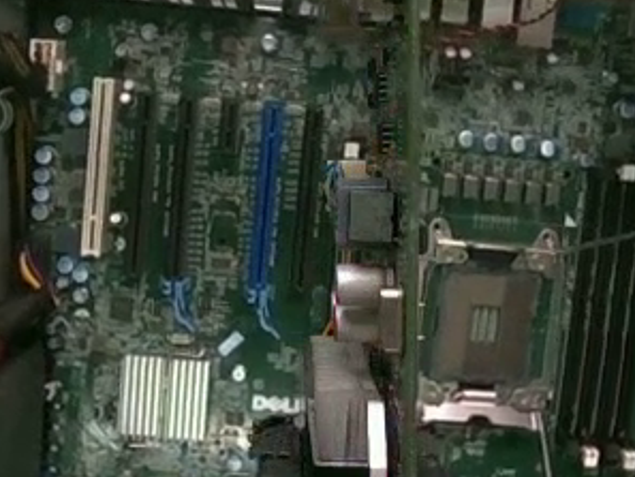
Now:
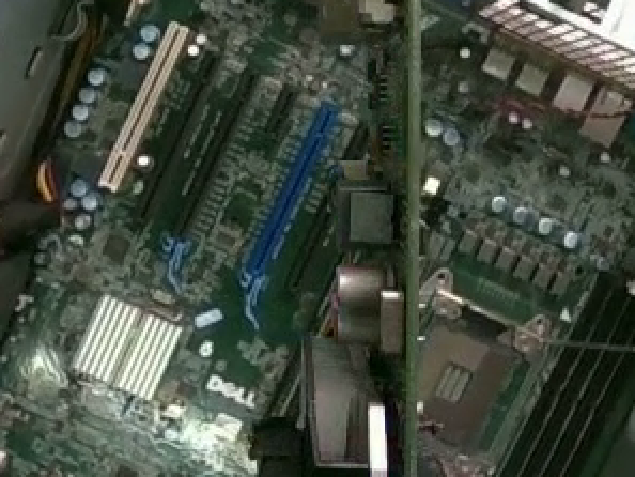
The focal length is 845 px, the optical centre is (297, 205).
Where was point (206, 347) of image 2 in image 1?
[238, 371]
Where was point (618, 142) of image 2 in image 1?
[560, 39]
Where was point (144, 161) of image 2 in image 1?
[116, 218]
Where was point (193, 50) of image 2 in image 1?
[125, 97]
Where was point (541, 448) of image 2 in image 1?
[591, 355]
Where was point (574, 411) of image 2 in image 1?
[610, 310]
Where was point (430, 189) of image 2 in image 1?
hidden
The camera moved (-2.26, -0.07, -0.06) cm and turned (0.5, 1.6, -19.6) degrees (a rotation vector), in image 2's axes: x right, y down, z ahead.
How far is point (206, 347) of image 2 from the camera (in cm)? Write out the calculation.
In image 1: (238, 371)
Lens distortion: small
With the camera's turn undone = (238, 371) rotated by (-0.5, -1.6, 19.6) degrees = (161, 345)
Parallax in x = 161 - 206 = -45 px
Pixels from centre = 161 - 297 = -136 px
Depth = (focal length * move right - pixels from centre * move ahead) / parallax = (845 * (-2.26) - (-136) * (-0.06)) / (-45) = (-1909.7 - 8.16) / (-45) = -1917.86 / (-45) = 42.6 cm
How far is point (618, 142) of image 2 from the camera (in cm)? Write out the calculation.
In image 1: (560, 39)
Lens distortion: small
With the camera's turn undone = (560, 39) rotated by (-0.5, -1.6, 19.6) degrees = (573, 141)
Parallax in x = 573 - 618 = -45 px
Pixels from centre = 573 - 297 = 276 px
Depth = (focal length * move right - pixels from centre * move ahead) / parallax = (845 * (-2.26) - 276 * (-0.06)) / (-45) = (-1909.7 - (-16.56)) / (-45) = -1893.14 / (-45) = 42.1 cm
